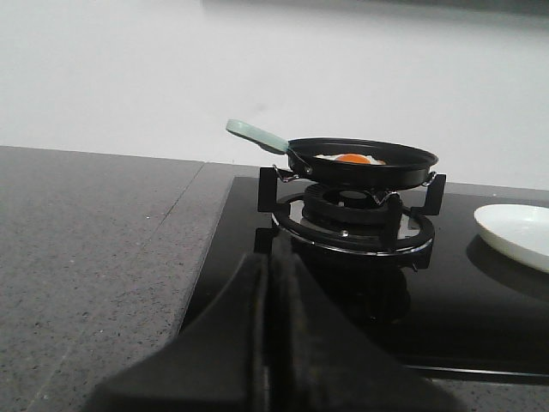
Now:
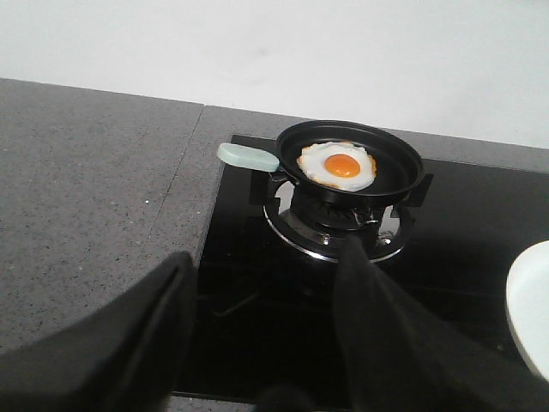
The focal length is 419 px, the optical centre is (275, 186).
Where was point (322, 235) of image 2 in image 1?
[339, 232]
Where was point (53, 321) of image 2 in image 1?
[36, 298]
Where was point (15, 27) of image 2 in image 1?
[26, 93]
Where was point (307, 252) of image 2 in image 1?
[325, 247]
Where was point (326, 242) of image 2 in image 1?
[345, 234]
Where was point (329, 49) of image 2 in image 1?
[324, 100]
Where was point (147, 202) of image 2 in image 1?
[147, 217]
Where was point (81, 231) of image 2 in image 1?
[75, 235]
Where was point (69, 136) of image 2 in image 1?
[68, 177]
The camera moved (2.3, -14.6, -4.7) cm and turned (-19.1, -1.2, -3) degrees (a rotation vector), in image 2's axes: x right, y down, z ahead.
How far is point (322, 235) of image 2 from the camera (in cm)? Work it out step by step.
Match in image 1: (339, 232)
Lens distortion: small
With the camera's turn undone = (339, 232) rotated by (19.1, 1.2, 3) degrees = (351, 94)
Parallax in y = 94 - 235 = -141 px
Pixels from centre = 94 - 186 = -92 px
Depth = (focal length * move down - pixels from centre * move ahead) / parallax = (419 * (-14.6) - (-92) * (-4.7)) / (-141) = (-6117.4 - 432.4) / (-141) = -6549.8 / (-141) = 46.5 cm
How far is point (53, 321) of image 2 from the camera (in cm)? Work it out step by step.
Match in image 1: (36, 298)
Lens distortion: small
With the camera's turn undone = (36, 298) rotated by (19.1, 1.2, 3) degrees = (52, 143)
Parallax in y = 143 - 321 = -178 px
Pixels from centre = 143 - 186 = -43 px
Depth = (focal length * move down - pixels from centre * move ahead) / parallax = (419 * (-14.6) - (-43) * (-4.7)) / (-178) = (-6117.4 - 202.1) / (-178) = -6319.5 / (-178) = 35.5 cm
